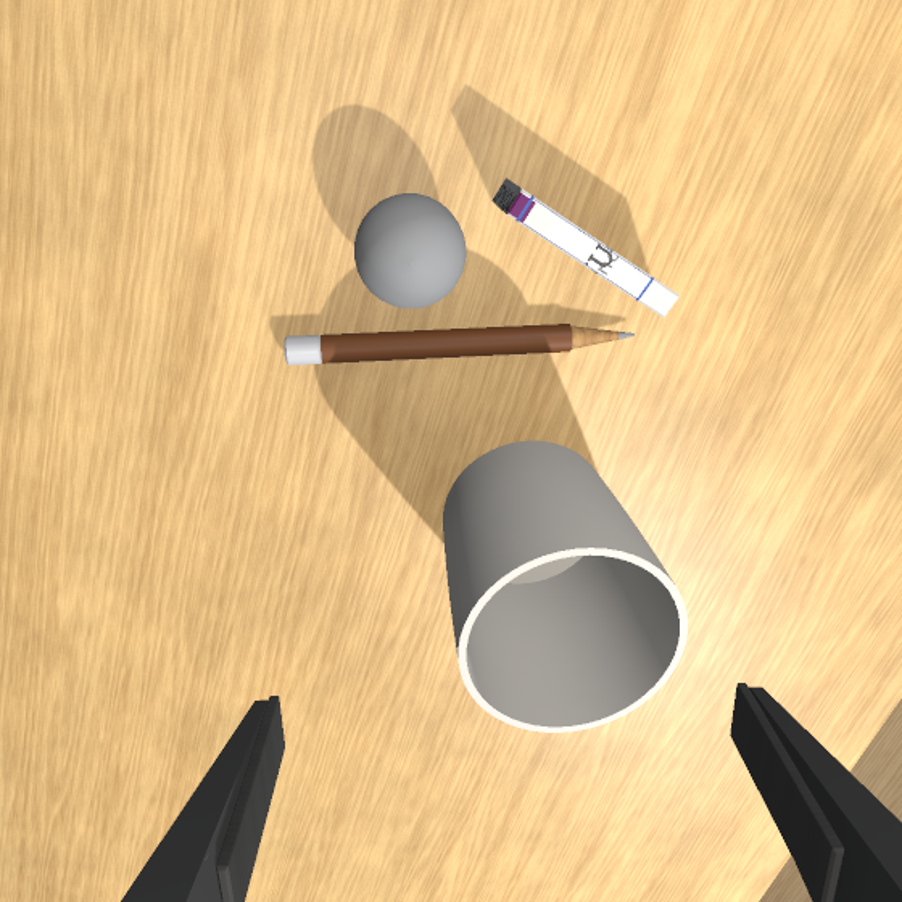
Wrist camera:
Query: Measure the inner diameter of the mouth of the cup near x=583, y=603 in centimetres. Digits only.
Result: 7.7
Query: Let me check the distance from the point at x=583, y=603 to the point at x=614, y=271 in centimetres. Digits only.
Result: 14.8
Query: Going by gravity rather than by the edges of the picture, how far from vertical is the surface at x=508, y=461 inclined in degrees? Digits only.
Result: 3
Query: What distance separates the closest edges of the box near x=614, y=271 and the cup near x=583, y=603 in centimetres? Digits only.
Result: 6.9
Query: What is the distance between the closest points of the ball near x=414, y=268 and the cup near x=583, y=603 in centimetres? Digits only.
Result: 7.5
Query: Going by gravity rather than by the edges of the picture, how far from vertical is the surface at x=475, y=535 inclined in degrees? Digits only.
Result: 2
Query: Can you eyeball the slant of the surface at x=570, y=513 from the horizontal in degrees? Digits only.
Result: 89
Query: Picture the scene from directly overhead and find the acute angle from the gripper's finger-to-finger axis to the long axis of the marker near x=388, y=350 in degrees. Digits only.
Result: 0
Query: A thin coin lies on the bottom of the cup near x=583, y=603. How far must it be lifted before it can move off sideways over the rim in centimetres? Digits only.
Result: 8.6
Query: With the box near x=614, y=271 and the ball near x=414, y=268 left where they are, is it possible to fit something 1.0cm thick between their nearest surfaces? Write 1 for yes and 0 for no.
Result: 1
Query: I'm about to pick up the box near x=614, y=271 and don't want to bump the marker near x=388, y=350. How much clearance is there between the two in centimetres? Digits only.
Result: 1.4
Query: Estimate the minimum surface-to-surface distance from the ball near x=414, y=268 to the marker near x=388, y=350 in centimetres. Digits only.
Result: 1.6
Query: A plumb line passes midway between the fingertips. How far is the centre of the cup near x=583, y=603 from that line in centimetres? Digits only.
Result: 9.1
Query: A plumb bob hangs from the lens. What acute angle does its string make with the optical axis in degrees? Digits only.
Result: 27
